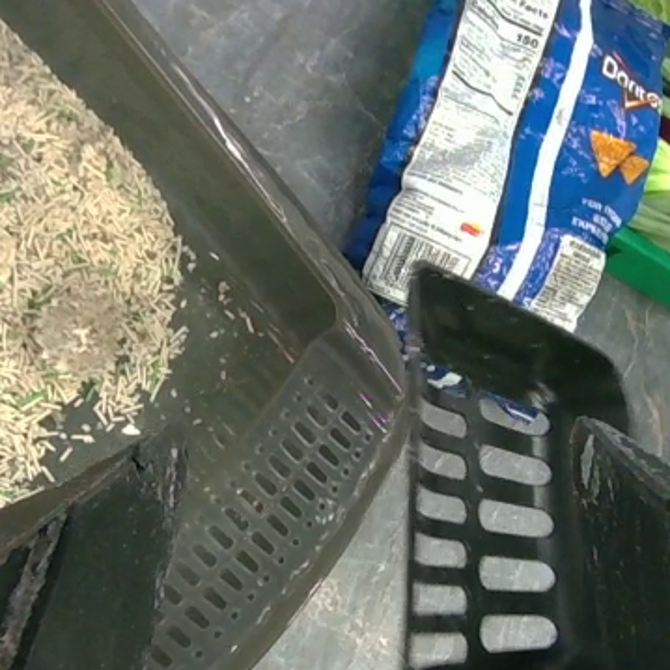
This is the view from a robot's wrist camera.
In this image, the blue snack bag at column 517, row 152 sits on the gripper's right.
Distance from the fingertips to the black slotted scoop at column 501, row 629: 3 inches.
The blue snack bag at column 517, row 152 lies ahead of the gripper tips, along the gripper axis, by 12 inches.
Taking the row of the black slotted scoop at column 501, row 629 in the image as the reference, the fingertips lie above it.
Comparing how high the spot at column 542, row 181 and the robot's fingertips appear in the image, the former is higher.
